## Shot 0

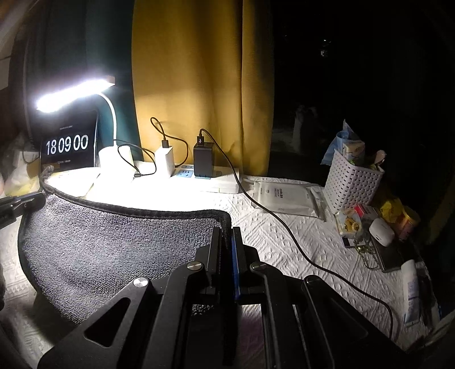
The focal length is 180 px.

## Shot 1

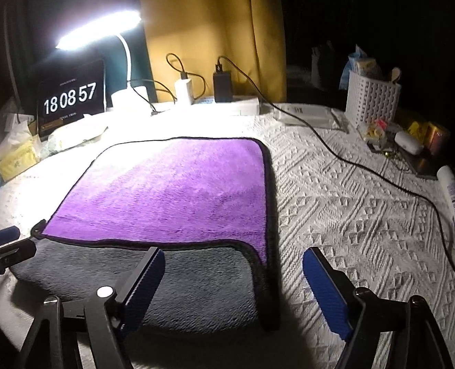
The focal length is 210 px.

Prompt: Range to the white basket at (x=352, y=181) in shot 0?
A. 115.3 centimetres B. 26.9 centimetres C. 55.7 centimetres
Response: B

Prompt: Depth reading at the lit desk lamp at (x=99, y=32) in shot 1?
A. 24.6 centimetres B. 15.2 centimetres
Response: A

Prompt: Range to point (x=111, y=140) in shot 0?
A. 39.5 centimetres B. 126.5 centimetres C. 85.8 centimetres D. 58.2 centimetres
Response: A

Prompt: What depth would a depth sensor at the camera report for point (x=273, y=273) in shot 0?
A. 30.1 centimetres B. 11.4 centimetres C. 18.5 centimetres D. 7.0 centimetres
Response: D

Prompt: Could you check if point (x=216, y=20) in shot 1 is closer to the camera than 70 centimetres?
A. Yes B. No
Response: A

